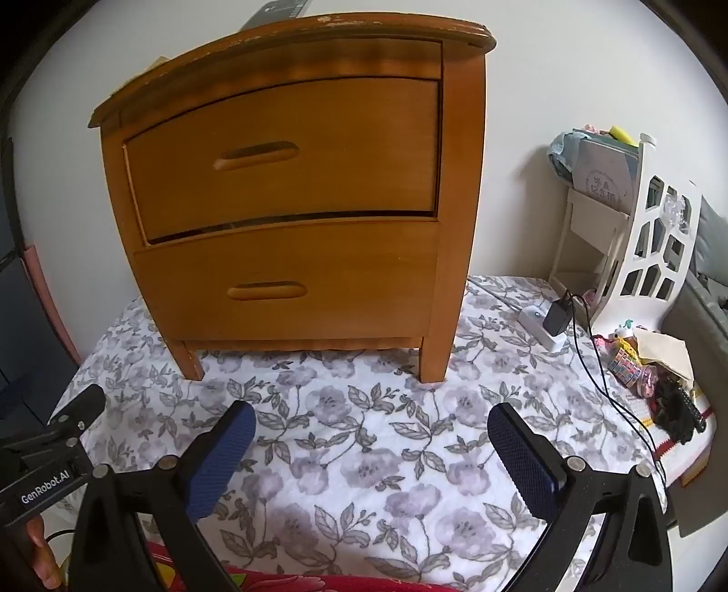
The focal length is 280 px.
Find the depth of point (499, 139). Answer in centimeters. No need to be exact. 52 centimeters
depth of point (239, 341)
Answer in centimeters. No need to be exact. 38 centimeters
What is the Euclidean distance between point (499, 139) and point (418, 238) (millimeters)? 498 millimeters
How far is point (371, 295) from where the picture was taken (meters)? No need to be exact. 0.32 meters
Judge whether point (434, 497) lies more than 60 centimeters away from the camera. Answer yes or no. No
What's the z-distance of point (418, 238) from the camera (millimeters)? 278 millimeters
